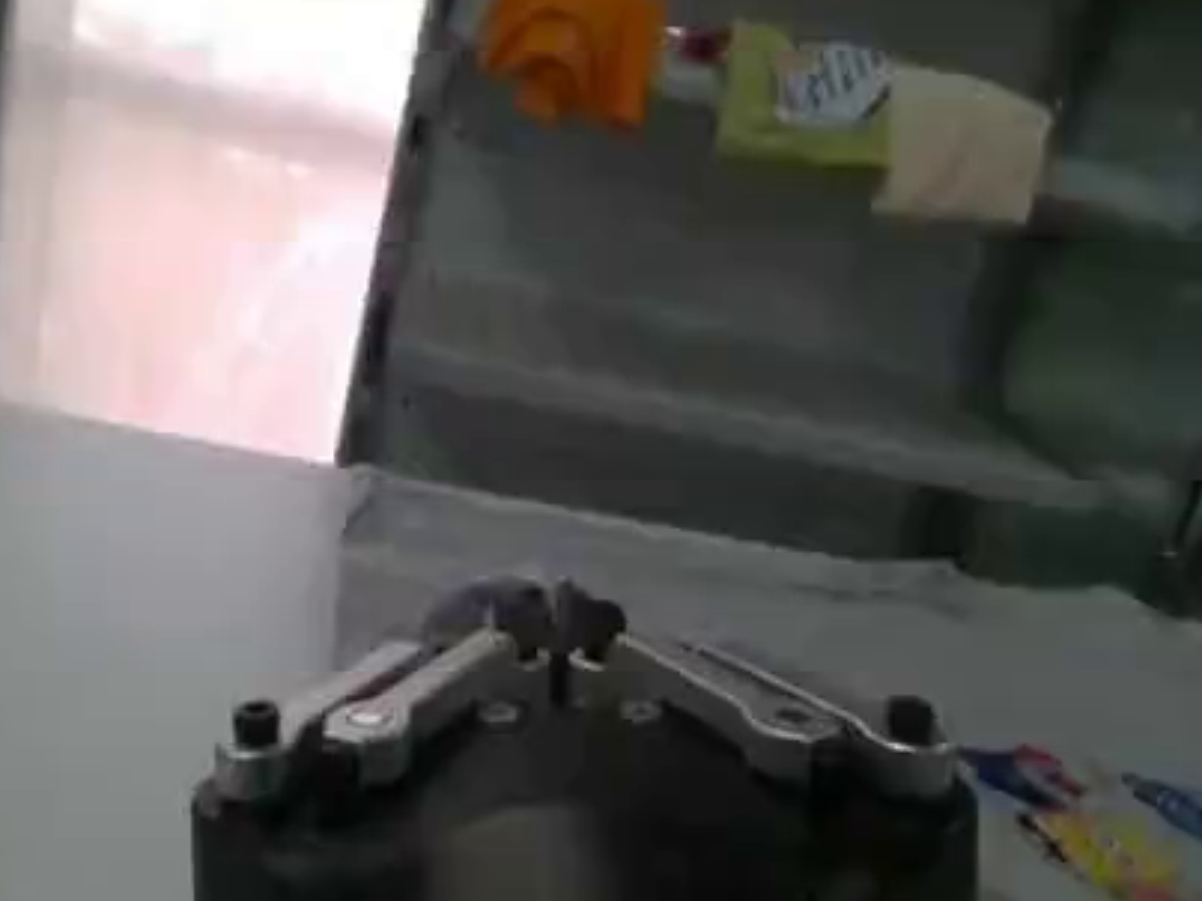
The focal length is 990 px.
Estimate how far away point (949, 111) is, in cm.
108.3
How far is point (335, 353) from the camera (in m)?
1.70
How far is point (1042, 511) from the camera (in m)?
1.34
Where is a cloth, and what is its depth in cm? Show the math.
Pixel: (571, 28)
Edges: (485, 27), (658, 61)
Apparent span = sqrt((658 - 485)^2 + (61 - 27)^2) = 176 px
Physical span: about 18.4 cm
Depth = focal length * physical span / apparent span = 990 * 18.4 / 176 = 103.5 cm
